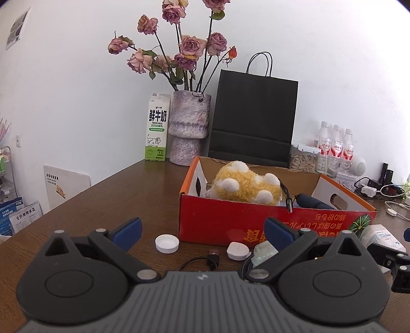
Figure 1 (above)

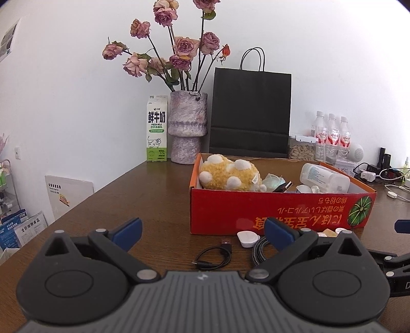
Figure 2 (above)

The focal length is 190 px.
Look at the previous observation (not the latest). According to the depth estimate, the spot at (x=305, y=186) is 0.440 m from the camera.
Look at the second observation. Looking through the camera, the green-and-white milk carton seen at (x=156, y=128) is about 0.625 m away.
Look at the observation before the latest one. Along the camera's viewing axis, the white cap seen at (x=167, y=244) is 0.222 m out.
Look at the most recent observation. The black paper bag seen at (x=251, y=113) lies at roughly 0.565 m from the camera.
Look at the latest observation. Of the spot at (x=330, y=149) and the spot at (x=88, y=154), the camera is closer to the spot at (x=330, y=149).
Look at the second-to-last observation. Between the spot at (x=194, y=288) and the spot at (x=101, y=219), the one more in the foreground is the spot at (x=194, y=288).
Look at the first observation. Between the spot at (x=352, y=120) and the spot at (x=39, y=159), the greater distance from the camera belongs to the spot at (x=39, y=159).
